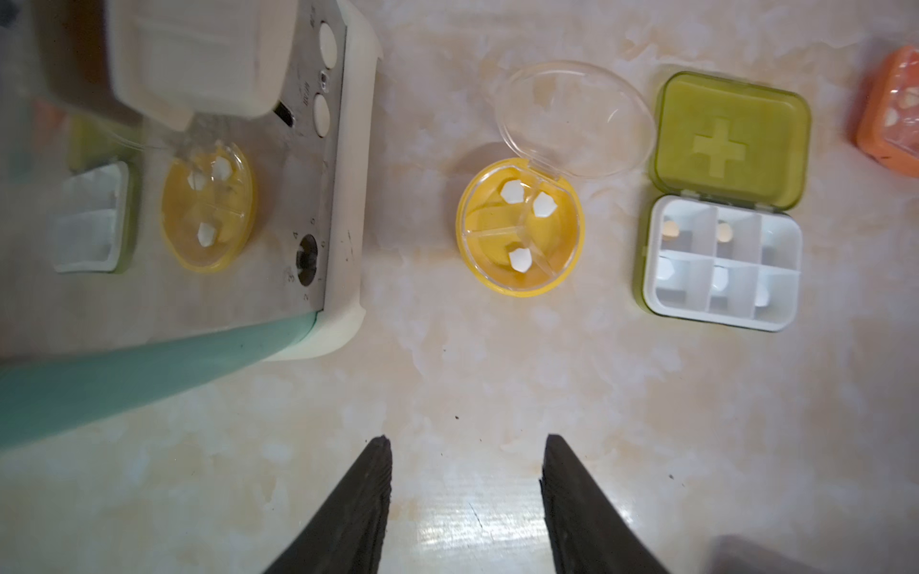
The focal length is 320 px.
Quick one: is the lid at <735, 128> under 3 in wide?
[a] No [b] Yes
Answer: [a]
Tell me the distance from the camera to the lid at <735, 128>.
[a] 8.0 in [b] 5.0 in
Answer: [a]
